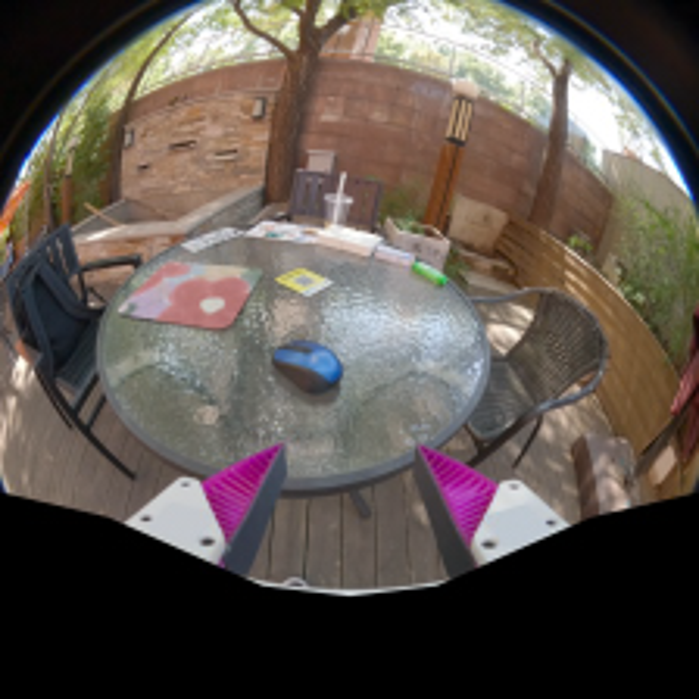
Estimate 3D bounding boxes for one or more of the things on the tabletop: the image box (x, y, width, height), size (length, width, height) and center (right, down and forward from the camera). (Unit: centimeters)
- blue computer mouse: [271, 340, 72, 53], [8.1, 4.9, 3.2], [-5.2, 2.3, 33.3] cm

